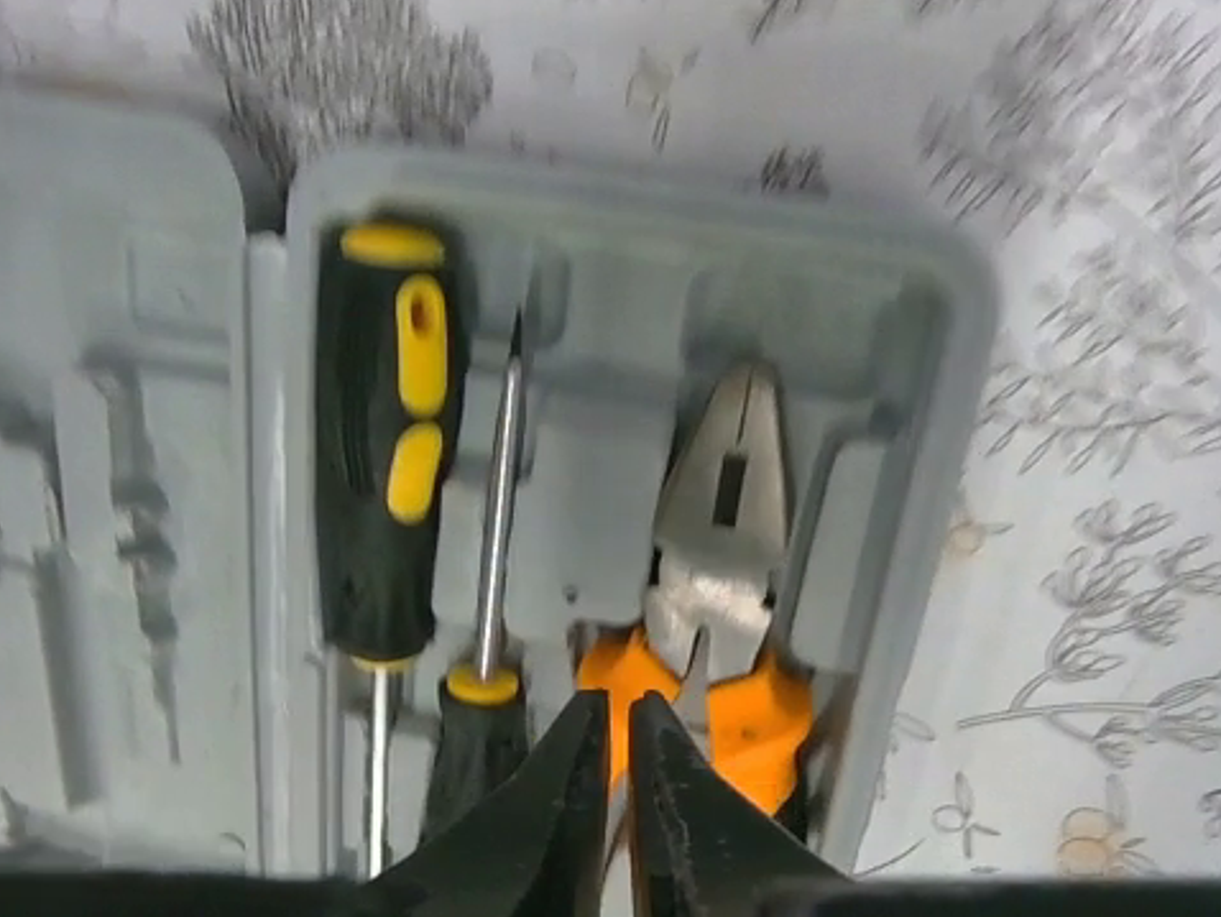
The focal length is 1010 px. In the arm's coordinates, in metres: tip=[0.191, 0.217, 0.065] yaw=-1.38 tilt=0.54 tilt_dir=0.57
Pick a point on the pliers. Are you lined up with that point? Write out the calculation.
Pliers: at (724, 501)
Spot straight below the gripper: (666, 610)
Offset right in the image: about 0.010 m
Offset up in the image: about 0.021 m
Image right, in the arm's axes = (cos(yaw), sin(yaw)) = (cos(-1.38), sin(-1.38)) = (0.190, -0.982)
Image up, in the arm's axes = (-sin(yaw), cos(yaw)) = (0.982, 0.190)
Move = offset right * image right + offset up * image up = 0.010 * (0.190, -0.982) + 0.021 * (0.982, 0.190) = (0.023, -0.006) m
New position = tip + move = (0.191, 0.217) + (0.023, -0.006) = (0.214, 0.211) m
Length of the move = sqrt(0.023^2 + (-0.006)^2) = 0.024 m
Lined up (within 0.02 m)? 0.024 >= 0.02, so no
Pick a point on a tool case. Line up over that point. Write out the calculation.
Tool case: at (60, 284)
Spot straight below the gripper: (666, 610)
Offset right in the image: about -0.133 m
Offset up in the image: about 0.055 m
Image right, in the arm's axes = (cos(yaw), sin(yaw)) = (cos(-1.38), sin(-1.38)) = (0.190, -0.982)
Image up, in the arm's axes = (-sin(yaw), cos(yaw)) = (0.982, 0.190)
Move = offset right * image right + offset up * image up = -0.133 * (0.190, -0.982) + 0.055 * (0.982, 0.190) = (0.029, 0.141) m
New position = tip + move = (0.191, 0.217) + (0.029, 0.141) = (0.220, 0.358) m
Length of the move = sqrt(0.029^2 + 0.141^2) = 0.144 m
Already lined up (within 0.02 m)? 0.144 >= 0.02, so no
